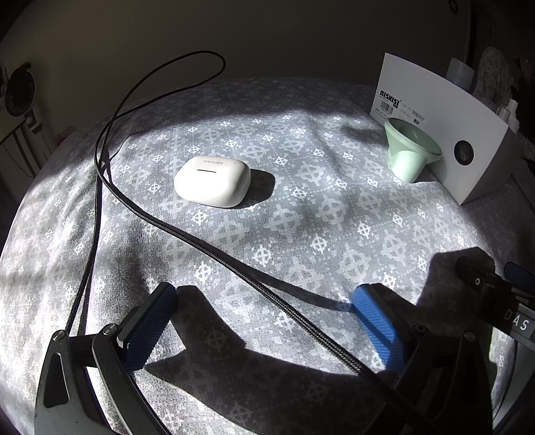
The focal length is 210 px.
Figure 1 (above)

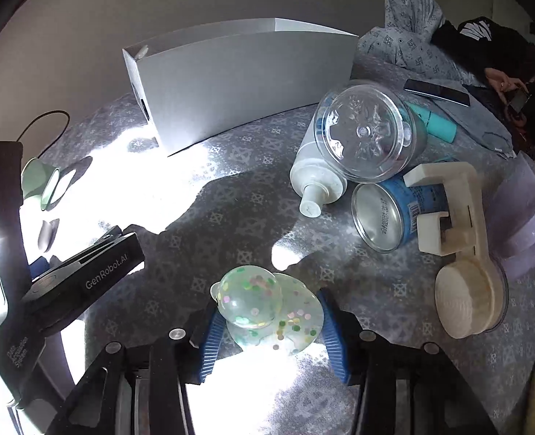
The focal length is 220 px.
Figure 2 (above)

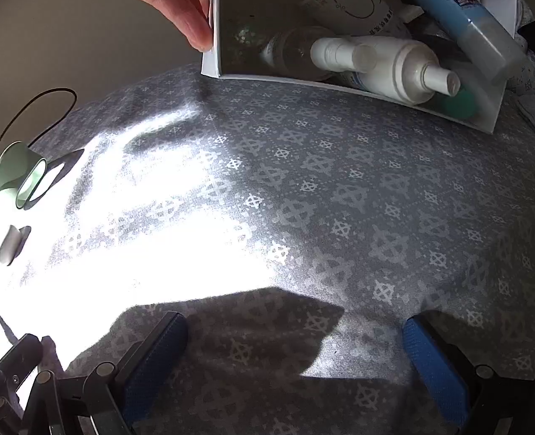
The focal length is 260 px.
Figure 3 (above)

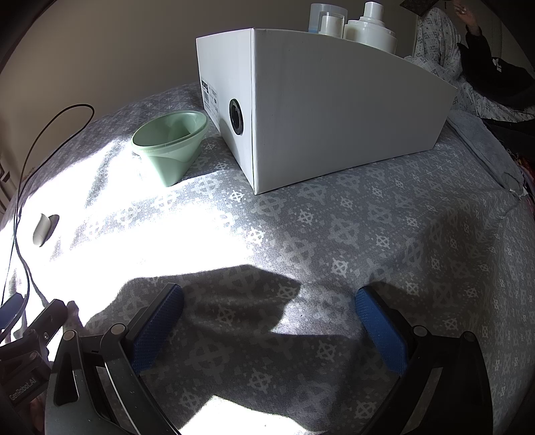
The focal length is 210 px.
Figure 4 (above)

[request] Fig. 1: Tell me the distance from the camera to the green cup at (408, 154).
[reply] 0.15 metres.
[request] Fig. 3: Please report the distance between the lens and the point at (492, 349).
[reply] 0.08 metres.
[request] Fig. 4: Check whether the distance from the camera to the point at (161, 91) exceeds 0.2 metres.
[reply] Yes.
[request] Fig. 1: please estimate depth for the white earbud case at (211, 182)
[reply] 0.13 metres.
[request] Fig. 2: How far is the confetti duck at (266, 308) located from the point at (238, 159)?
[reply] 0.15 metres.
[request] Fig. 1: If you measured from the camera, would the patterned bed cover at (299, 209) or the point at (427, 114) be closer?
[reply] The patterned bed cover at (299, 209).
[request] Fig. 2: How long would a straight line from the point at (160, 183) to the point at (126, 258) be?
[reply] 0.09 metres.
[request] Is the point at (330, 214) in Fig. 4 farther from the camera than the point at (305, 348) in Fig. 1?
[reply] Yes.
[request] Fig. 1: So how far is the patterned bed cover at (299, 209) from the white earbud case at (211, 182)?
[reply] 0.06 metres.
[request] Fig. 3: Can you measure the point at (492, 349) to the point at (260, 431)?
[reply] 0.12 metres.
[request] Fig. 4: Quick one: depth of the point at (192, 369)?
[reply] 0.09 metres.
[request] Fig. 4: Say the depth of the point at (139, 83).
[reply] 0.30 metres.
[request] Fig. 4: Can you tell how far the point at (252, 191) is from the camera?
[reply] 0.16 metres.
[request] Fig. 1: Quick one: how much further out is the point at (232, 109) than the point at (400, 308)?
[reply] 0.14 metres.
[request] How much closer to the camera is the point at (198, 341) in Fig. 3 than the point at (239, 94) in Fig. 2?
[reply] 0.11 metres.
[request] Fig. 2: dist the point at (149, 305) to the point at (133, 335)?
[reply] 0.02 metres.
